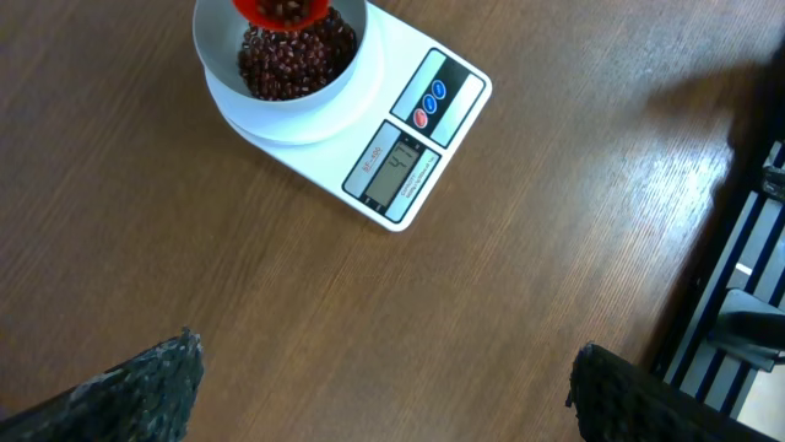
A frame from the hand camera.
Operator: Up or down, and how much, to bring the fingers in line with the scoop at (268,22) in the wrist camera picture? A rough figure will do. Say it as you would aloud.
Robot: Up by seven centimetres
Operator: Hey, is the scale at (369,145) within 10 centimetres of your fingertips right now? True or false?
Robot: False
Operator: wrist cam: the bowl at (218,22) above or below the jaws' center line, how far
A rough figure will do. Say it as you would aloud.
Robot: Up by eight centimetres
